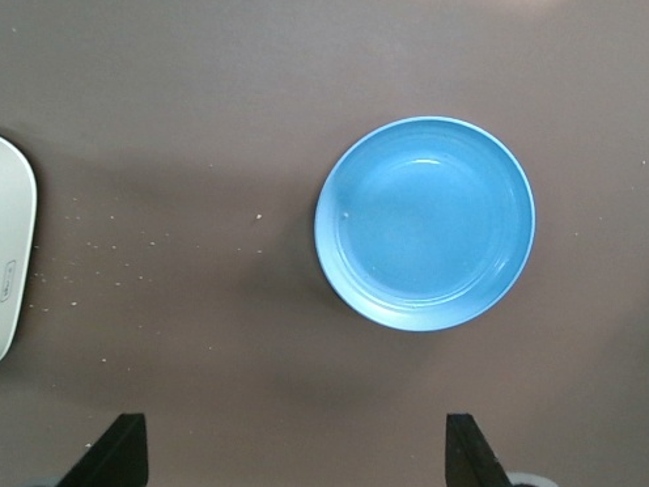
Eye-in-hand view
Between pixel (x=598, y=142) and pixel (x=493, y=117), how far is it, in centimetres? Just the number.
10.3
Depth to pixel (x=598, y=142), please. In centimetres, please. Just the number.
46.3
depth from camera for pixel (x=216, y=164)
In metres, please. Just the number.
0.457
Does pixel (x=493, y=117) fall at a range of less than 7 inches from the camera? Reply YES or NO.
NO
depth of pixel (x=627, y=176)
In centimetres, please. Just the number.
47.2
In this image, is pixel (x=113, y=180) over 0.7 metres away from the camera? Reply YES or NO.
NO
